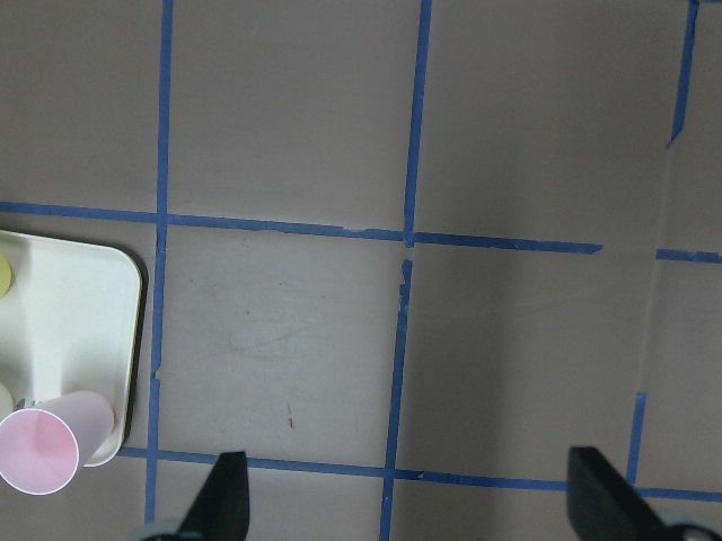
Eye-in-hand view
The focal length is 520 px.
Operator: What's the forward offset of the cup at x=49, y=440 from the fingertips along the tool axis, in meters? Use a full sentence.
Robot: For the fingertips to be even with the cup at x=49, y=440, the arm must advance 0.302 meters.
Operator: Left of the end effector or right of it, where's the cup at x=49, y=440? Use a full sentence.
Robot: Relative to the end effector, the cup at x=49, y=440 falls on the left.
